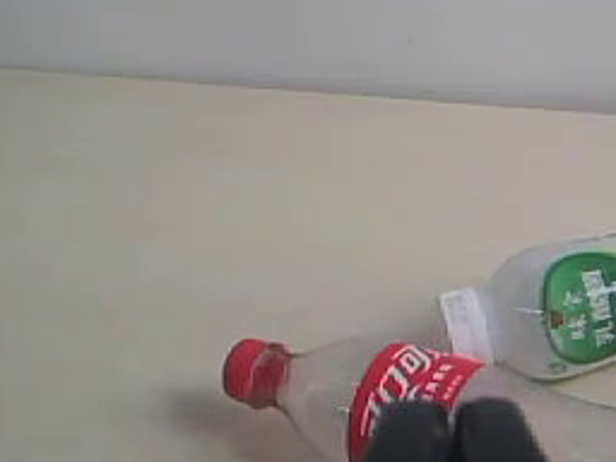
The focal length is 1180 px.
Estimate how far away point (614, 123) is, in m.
0.802
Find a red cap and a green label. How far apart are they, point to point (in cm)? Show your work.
Red cap: pixel (258, 362), depth ≈ 56.0 cm
Green label: pixel (605, 299), depth ≈ 54.8 cm
Difference in the image plane ≈ 16.5 cm
Depth difference = 56.0 - 54.8 = 1.2 cm
Straight-line distance = sqrt(difference in the image plane^2 + depth difference^2) = sqrt(16.5^2 + 1.2^2) = 16.5 cm
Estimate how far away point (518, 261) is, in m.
0.572
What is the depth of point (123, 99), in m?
0.934
